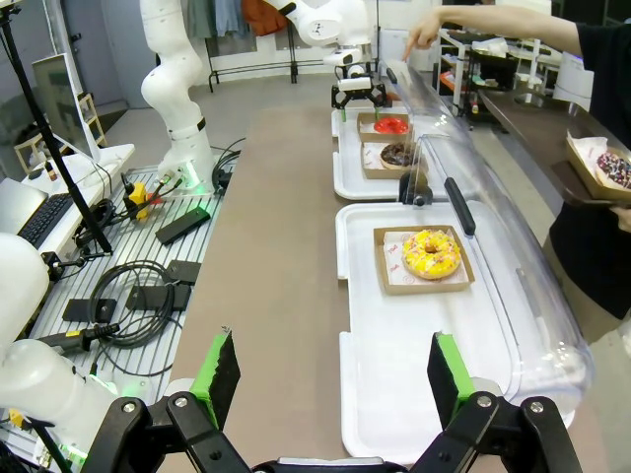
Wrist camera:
The spot at pixel (229, 198) appears at a camera distance of 76.0 centimeters.
The depth of the spot at pixel (123, 123) is 343.3 centimeters.
The spot at pixel (123, 123) and the spot at pixel (528, 183) are 397.4 centimeters apart.
From the viewpoint of this photo, the spot at pixel (248, 231) is 67.5 centimeters away.
